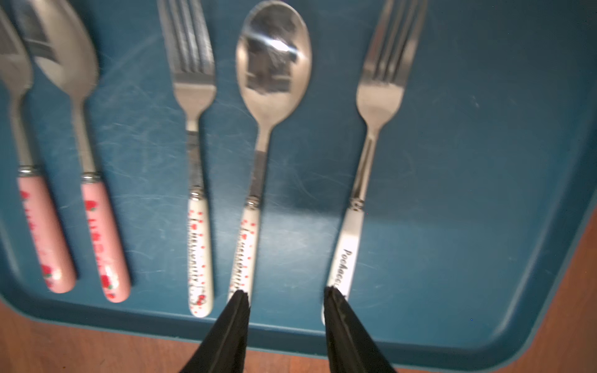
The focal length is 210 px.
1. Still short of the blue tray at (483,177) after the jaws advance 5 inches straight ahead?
Nope.
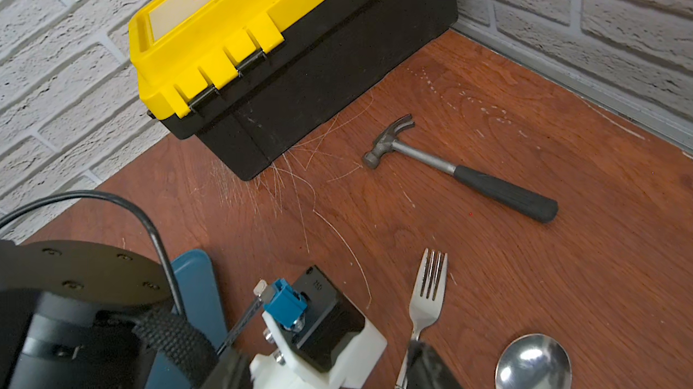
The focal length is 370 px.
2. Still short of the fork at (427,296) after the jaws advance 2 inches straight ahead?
Yep.
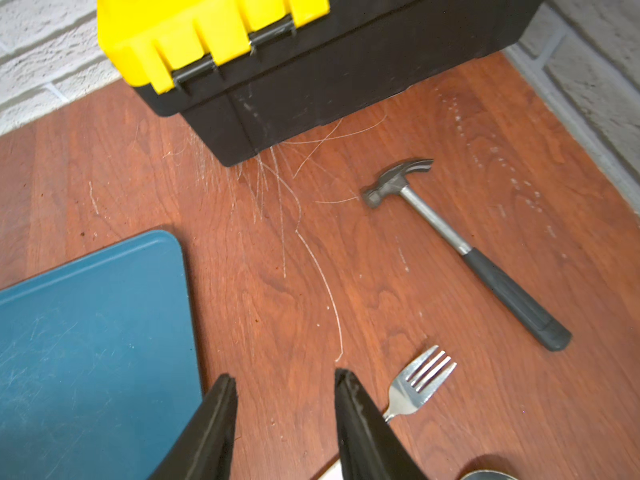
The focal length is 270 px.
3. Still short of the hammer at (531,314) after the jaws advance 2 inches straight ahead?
Yep.
